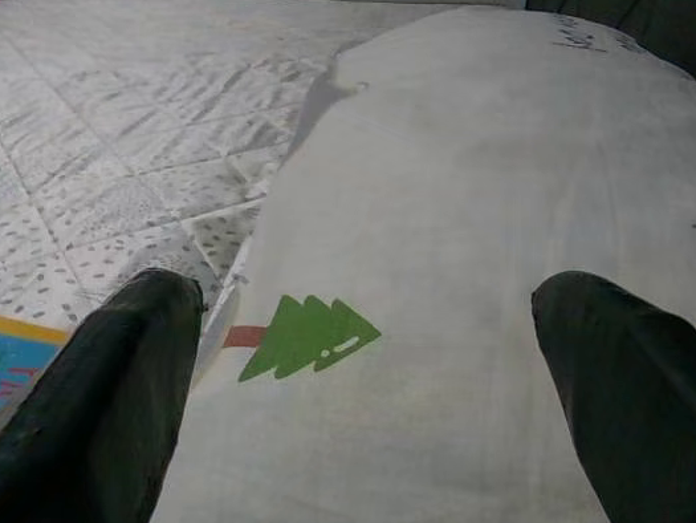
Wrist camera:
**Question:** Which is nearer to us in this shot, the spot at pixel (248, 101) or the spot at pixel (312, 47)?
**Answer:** The nearer one is the spot at pixel (248, 101).

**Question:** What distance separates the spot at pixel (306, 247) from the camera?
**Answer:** Roughly 22.8 cm.

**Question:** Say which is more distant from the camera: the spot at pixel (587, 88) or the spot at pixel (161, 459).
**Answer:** The spot at pixel (587, 88) is farther.

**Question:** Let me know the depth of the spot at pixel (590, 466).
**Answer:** Close to 8.7 cm.

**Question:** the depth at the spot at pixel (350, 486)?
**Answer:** Maybe 15.0 cm.

